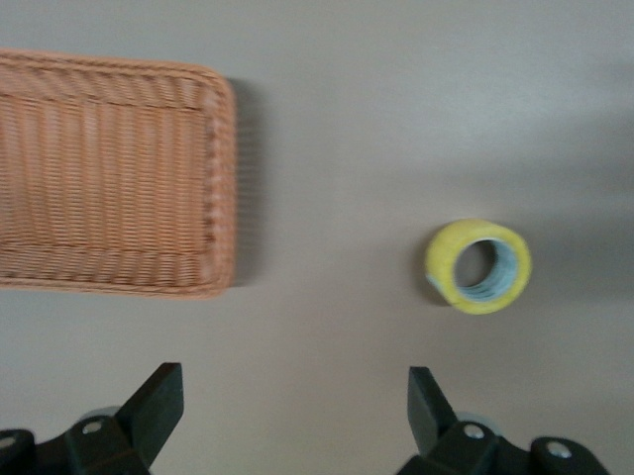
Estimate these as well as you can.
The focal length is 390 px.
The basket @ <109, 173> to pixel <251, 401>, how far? roughly 13.6 in
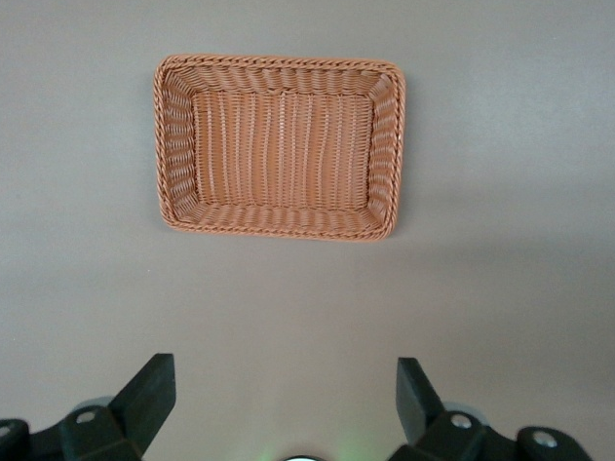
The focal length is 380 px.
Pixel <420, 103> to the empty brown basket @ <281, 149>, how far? roughly 8.7 in
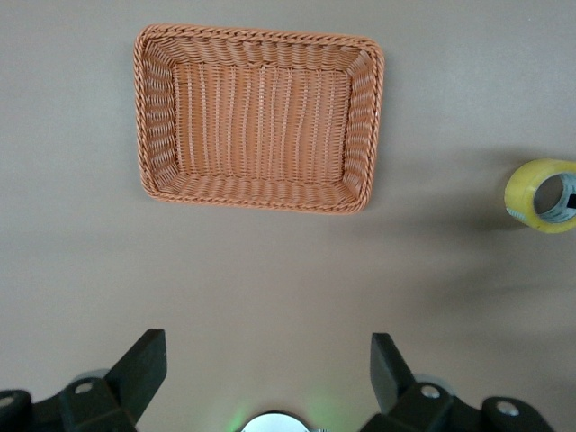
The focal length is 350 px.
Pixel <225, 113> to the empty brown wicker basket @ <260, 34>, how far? roughly 5.2 in
